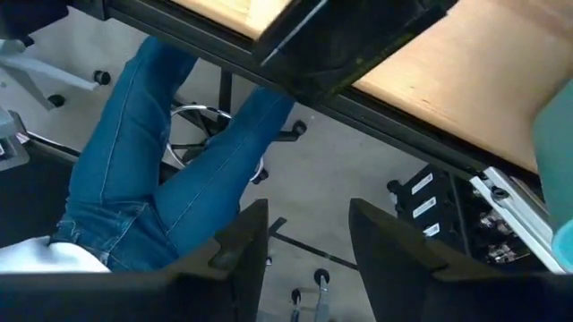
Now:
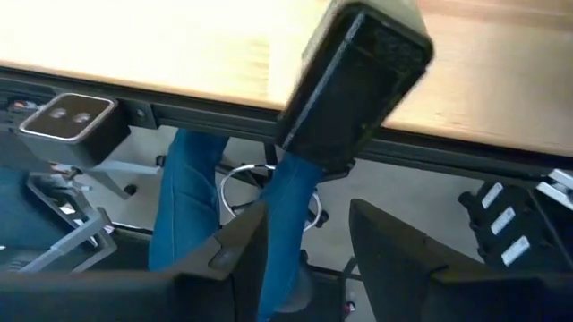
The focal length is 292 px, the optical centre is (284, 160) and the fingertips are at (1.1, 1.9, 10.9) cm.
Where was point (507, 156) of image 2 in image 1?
[457, 146]
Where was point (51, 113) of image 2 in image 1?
out of view
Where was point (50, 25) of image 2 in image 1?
out of view
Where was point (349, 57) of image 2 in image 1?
out of view
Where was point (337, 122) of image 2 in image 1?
[330, 49]
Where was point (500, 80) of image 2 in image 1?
[479, 68]
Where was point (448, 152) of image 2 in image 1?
[409, 129]
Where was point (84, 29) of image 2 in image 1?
out of view
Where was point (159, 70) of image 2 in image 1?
out of view
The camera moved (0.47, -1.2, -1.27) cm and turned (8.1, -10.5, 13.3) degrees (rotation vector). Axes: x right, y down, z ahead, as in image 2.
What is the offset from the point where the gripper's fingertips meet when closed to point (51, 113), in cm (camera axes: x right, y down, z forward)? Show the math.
In image 1: out of view, so can't triangulate
Depth by eye ≈ 19.3 cm
Right of the camera ≈ -15.7 cm
Down from the camera ≈ -3.2 cm
Offset = (right, down, depth) - fingertips = (-15.7, -3.2, 19.3) - (1.1, 1.9, 10.9) = (-16.8, -5.1, 8.4) cm
Between the fingers? no
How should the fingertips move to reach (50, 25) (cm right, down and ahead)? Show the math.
In image 1: out of view, so can't triangulate
Depth by eye ≈ 19.3 cm
Right of the camera ≈ -15.7 cm
Down from the camera ≈ -9.1 cm
Offset = (right, down, depth) - fingertips = (-15.7, -9.1, 19.3) - (1.1, 1.9, 10.9) = (-16.8, -11.0, 8.4) cm
Between the fingers? no
